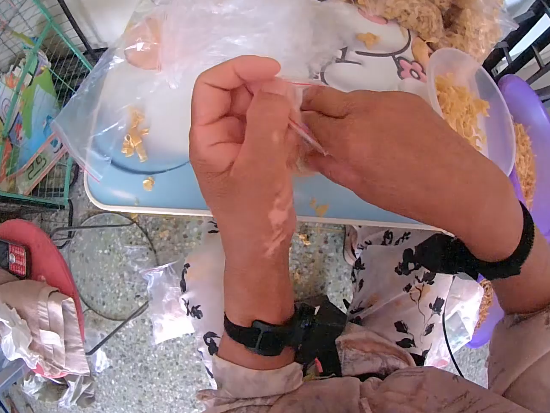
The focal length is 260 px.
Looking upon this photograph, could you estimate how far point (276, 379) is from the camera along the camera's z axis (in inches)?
8.58

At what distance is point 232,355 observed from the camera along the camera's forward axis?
21.5 cm

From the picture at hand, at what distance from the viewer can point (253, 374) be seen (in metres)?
0.212

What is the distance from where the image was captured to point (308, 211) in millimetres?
287

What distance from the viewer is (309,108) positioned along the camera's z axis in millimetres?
178

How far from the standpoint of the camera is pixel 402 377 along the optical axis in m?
0.230

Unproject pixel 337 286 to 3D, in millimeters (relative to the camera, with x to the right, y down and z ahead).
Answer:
(204, 261, 820)

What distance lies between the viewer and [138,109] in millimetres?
255

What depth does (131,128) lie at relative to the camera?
0.249 metres

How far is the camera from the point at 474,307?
1.547ft
